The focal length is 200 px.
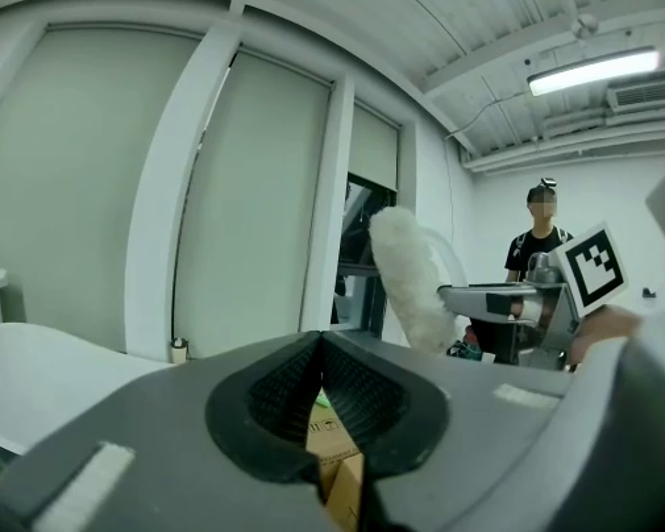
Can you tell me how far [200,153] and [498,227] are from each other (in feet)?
10.992

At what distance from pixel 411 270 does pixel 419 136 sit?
6.982 ft

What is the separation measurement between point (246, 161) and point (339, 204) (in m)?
0.650

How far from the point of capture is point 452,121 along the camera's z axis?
1727mm

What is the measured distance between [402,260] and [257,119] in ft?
4.585

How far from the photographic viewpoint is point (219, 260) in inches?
41.88

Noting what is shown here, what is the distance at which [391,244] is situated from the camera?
0.686 ft

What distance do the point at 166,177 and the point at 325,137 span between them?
1.106 meters

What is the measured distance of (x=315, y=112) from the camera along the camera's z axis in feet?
4.115

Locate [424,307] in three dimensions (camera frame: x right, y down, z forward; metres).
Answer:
(0.099, 0.047, 0.206)

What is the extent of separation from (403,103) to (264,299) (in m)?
2.191

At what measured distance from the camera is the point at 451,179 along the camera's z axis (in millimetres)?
2056

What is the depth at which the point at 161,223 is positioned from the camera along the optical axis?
0.748 metres

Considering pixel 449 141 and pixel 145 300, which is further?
pixel 449 141

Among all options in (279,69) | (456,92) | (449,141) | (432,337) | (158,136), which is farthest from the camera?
(449,141)

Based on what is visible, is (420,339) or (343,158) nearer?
(420,339)

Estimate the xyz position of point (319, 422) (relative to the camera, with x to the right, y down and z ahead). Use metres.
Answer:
(-0.047, 0.617, 0.692)

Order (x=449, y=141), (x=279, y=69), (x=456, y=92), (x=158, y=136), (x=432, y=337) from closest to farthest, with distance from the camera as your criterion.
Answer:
1. (x=432, y=337)
2. (x=158, y=136)
3. (x=279, y=69)
4. (x=456, y=92)
5. (x=449, y=141)

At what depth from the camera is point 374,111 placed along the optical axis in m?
1.567

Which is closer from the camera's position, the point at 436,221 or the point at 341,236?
the point at 341,236

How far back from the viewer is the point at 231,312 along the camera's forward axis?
3.713 ft

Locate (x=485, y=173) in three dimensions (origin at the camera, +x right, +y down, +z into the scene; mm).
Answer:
(2299, -1310, 2341)

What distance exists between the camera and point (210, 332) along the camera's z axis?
3.524 feet
